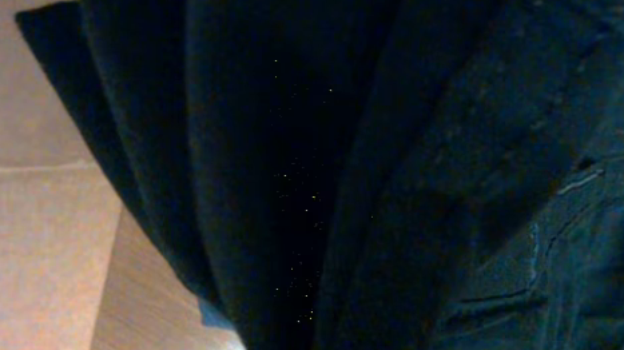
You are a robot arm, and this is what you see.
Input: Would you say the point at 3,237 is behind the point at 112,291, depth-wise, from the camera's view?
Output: no
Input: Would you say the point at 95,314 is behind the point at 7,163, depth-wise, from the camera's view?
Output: yes
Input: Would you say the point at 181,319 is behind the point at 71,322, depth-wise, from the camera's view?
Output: no
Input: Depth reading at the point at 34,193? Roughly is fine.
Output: about 0.46 metres
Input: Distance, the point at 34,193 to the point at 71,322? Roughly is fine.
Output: about 0.19 metres
